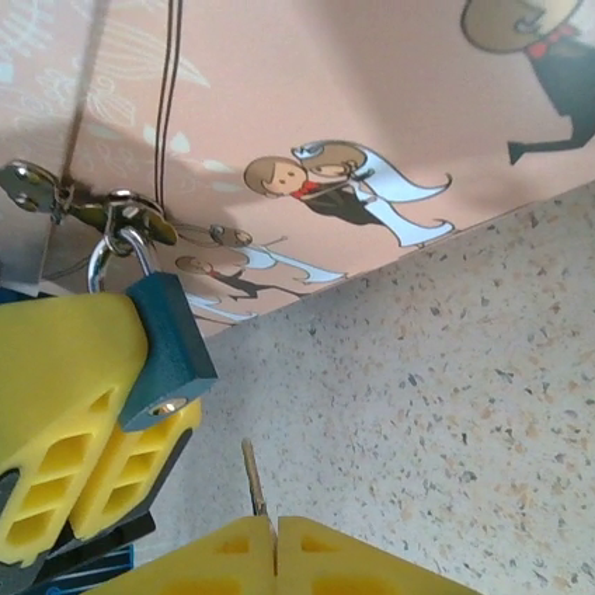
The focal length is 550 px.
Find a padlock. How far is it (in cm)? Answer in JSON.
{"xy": [170, 341], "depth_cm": 10.3}
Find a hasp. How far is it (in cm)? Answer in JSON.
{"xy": [119, 216], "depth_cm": 11.5}
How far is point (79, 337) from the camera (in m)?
0.10
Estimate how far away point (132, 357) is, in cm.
10.3
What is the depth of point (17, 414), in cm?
9.8
